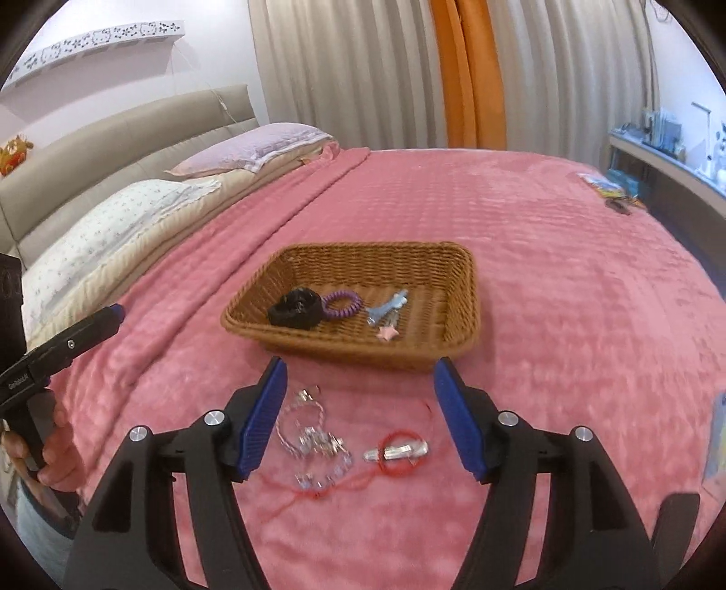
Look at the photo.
Input: Can you tell how far the spot at pixel (467, 273) is from the camera?
A. 298mm
B. 879mm
C. 1509mm
D. 512mm
Output: A
Input: Looking at this photo, is the spot at pixel (584, 345) or the spot at pixel (497, 124) farther from where the picture was taken?
A. the spot at pixel (584, 345)
B. the spot at pixel (497, 124)
Output: B
Input: Give me the direct distance from the spot at pixel (327, 494) to the spot at pixel (370, 356).
A. 82mm
B. 137mm
C. 49mm
D. 228mm
Output: B
Input: i need the depth for the spot at pixel (256, 376)
A. 461mm
B. 201mm
C. 304mm
D. 697mm
Output: C
Input: What's the range from the camera to the spot at pixel (370, 356)?
A. 103mm
B. 64mm
C. 266mm
D. 165mm
Output: C
